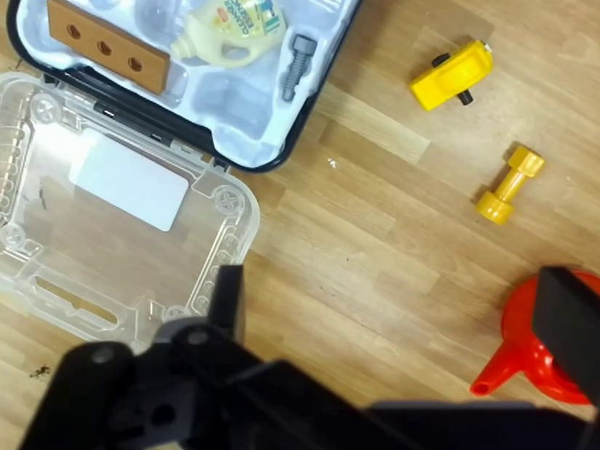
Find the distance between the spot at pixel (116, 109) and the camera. 0.500 m
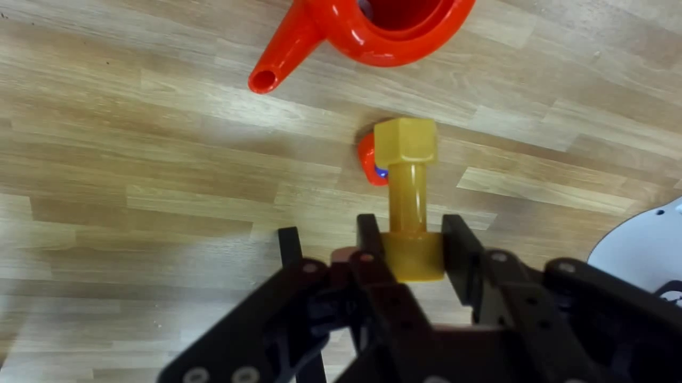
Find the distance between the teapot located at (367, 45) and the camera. 0.211 m
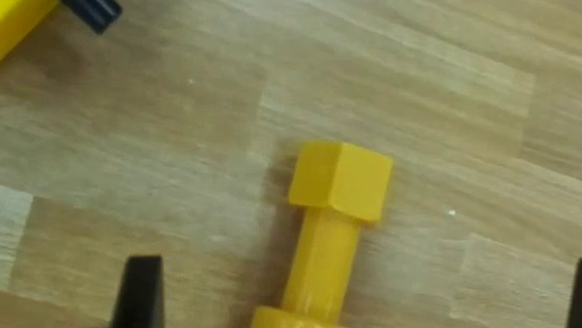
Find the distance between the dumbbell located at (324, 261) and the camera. 0.201 m
